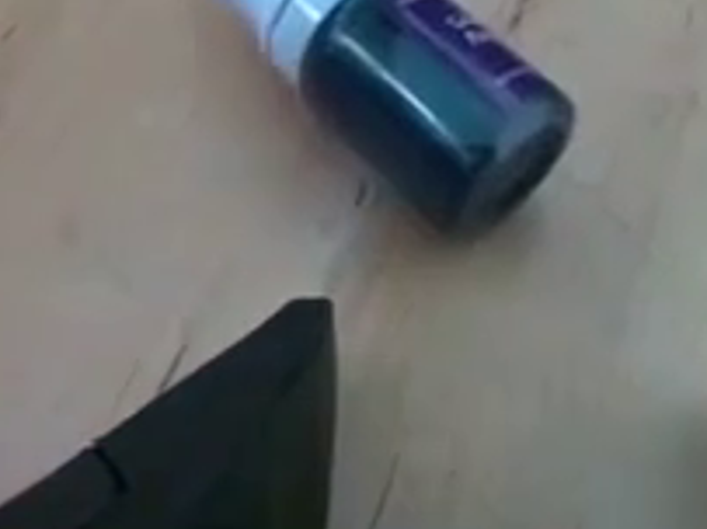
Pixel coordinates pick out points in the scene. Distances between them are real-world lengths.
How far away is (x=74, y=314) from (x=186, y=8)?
41 millimetres

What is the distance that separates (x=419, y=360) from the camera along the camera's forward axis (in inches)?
4.70

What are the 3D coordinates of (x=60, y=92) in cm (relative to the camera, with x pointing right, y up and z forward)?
(-3.3, 2.0, 13.0)

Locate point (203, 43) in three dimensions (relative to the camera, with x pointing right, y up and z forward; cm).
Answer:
(-1.8, 2.7, 13.5)

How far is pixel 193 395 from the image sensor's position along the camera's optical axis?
8.6 cm

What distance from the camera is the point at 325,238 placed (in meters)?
0.124

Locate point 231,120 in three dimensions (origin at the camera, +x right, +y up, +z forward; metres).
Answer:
(-0.014, 0.017, 0.130)

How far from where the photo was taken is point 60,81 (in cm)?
13.1

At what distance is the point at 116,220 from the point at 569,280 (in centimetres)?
5.0

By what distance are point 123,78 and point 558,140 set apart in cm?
5.1

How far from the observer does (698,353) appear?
4.79 inches

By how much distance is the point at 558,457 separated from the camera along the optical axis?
116 millimetres

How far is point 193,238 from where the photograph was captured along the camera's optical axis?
123 millimetres

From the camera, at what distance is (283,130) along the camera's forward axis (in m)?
0.130

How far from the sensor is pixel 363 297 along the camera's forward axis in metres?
0.122
